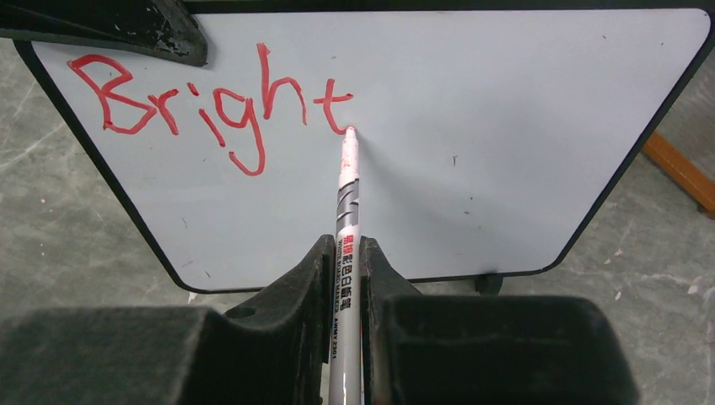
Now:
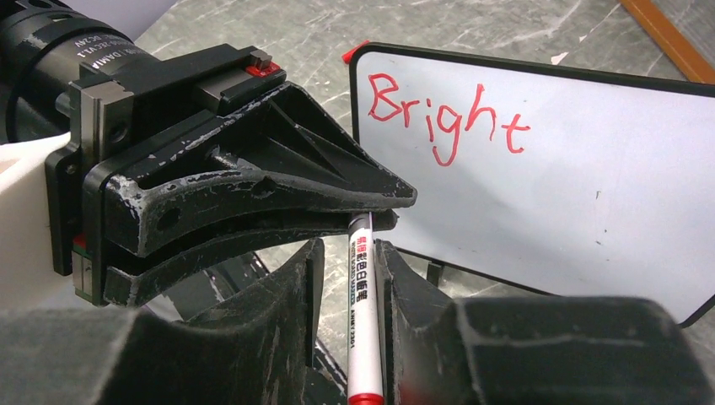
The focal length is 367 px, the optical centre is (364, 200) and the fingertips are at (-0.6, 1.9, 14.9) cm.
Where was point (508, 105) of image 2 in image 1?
[313, 69]
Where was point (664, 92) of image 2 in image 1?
[505, 11]
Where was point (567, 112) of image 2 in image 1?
[394, 63]
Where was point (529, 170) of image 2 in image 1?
[370, 151]
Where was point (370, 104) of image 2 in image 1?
[98, 111]
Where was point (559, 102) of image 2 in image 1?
[380, 50]
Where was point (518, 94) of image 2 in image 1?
[320, 48]
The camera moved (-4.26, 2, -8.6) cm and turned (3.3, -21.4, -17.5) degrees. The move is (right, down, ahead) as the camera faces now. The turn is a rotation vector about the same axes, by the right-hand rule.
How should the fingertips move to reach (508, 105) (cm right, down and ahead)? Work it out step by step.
In image 1: (313, 69)
Lens distortion: small, but the point shifts too little to triangulate reliably
Estimated depth ≈ 24.2 cm
Right of the camera = (x - centre x) × depth / focal length = (508 - 364) × 24.2 / 367 = 9.5 cm
Down from the camera = (y - centre y) × depth / focal length = (105 - 200) × 24.2 / 367 = -6.3 cm
Offset = (right, down, depth) - fingertips = (9.5, -6.3, 24.2) - (-0.6, 1.9, 14.9) = (10.1, -8.2, 9.3) cm
If I closed now, would that point be between the fingertips? no
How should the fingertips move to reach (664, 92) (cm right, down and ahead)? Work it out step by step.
In image 1: (505, 11)
Lens distortion: small
Without the rotation = (505, 11) rotated by (-3.3, 21.4, 17.5) degrees = (758, 74)
Disparity in x = 758 - 664 = 94 px
Pixels from centre = 758 - 364 = 394 px
Depth = (focal length × move right - pixels from centre × move ahead) / disparity = (367 × (-4.26) - 394 × (-8.6)) / 94 = (-1563.42 - (-3388.4)) / 94 = 1824.98 / 94 = 19.4 cm
Right of the camera ≈ 16.1 cm
Down from the camera ≈ -5.8 cm
Offset = (right, down, depth) - fingertips = (16.1, -5.8, 19.4) - (-0.6, 1.9, 14.9) = (16.7, -7.7, 4.5) cm
If I closed now, would that point be between the fingertips? no
